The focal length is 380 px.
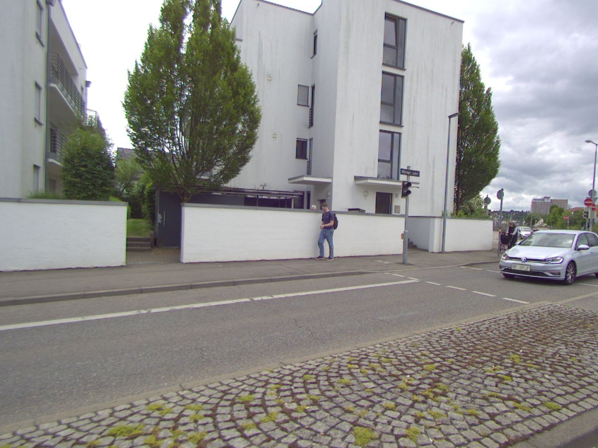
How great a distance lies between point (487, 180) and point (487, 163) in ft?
4.65

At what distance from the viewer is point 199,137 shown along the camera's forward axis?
1317cm

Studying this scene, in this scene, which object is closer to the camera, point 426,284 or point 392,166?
point 426,284

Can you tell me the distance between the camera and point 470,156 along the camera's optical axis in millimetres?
21556

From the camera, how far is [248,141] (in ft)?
44.8

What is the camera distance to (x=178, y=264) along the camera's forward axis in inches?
403

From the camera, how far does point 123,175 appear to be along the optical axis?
38480 mm

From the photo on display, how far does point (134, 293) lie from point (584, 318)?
7.56 meters

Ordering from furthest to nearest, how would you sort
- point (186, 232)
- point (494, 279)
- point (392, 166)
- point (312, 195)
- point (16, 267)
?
point (392, 166), point (312, 195), point (186, 232), point (494, 279), point (16, 267)

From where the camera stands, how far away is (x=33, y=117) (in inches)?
568

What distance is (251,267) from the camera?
33.6ft

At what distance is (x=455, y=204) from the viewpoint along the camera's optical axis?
925 inches

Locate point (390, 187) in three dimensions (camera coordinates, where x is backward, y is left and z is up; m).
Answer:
(-19.99, -4.86, 1.82)

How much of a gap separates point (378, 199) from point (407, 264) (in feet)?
35.3

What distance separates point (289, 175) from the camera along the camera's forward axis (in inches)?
772

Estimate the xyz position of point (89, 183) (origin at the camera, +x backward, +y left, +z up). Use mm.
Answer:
(-11795, 6291, 1159)

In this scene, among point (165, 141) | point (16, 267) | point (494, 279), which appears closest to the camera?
point (16, 267)

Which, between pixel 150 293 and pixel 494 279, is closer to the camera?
pixel 150 293

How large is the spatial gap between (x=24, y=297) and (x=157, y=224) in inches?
303

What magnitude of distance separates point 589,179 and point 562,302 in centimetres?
3115

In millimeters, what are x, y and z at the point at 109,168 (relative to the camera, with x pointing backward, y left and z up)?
(-12322, 5953, 1669)

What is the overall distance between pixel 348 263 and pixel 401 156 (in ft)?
33.4

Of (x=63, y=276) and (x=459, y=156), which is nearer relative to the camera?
(x=63, y=276)
